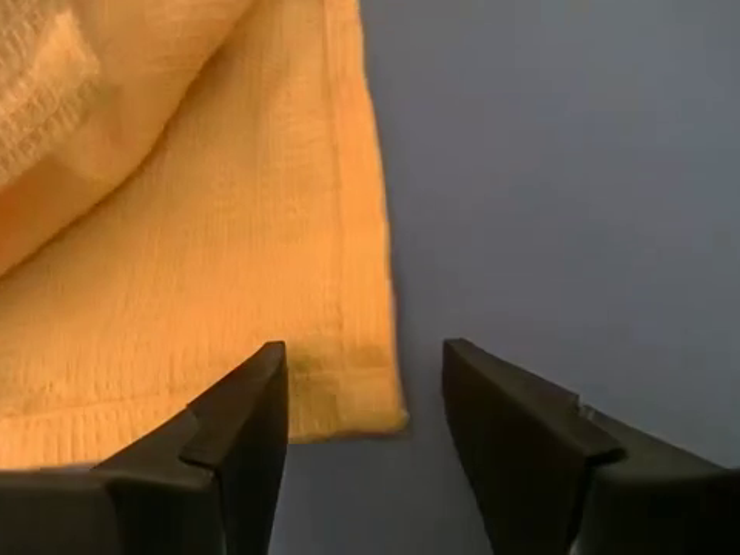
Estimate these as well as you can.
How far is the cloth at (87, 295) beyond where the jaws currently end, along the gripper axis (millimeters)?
About 27 mm.
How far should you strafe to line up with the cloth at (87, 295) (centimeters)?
7.1 cm to the left.
